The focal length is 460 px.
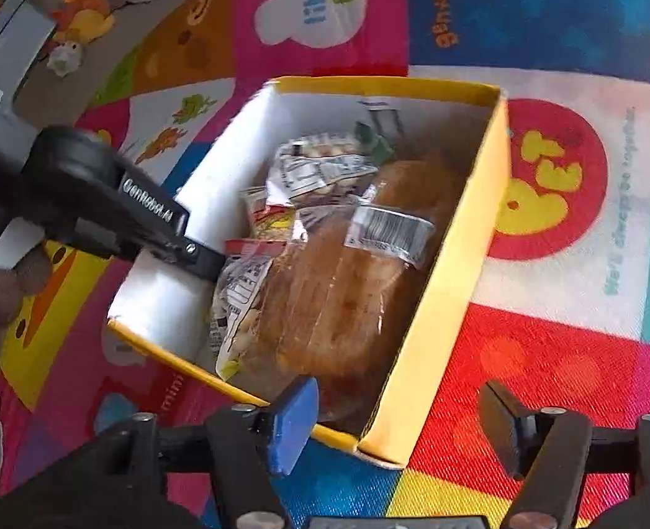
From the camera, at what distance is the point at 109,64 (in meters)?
1.027

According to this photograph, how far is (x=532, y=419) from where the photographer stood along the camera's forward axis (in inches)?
3.54

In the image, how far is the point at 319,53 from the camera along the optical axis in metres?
0.413

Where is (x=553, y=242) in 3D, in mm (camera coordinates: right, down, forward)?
(132, -14, 249)

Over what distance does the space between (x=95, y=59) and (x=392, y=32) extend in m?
1.122

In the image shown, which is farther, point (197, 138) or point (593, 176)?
point (197, 138)

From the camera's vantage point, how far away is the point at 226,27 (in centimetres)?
44.9

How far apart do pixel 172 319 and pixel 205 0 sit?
1.241 ft

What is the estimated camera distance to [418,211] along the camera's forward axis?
8.84 inches

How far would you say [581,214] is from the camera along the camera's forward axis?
25.0 centimetres

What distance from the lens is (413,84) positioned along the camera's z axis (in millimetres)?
243

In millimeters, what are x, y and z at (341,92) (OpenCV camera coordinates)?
(8, -103, 268)

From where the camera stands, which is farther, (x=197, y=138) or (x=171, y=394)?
(x=197, y=138)

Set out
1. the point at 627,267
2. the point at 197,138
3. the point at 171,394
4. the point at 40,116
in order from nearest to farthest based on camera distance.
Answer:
1. the point at 627,267
2. the point at 171,394
3. the point at 197,138
4. the point at 40,116

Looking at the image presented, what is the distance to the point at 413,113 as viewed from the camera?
25.5 centimetres

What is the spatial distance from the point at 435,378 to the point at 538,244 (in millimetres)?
102

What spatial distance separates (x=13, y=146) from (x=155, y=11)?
3.931 feet

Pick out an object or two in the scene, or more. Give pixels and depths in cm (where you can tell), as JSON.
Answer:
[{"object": "open yellow cardboard box", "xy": [441, 257]}, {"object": "patchwork play mat", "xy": [607, 45], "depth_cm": 27.6}]
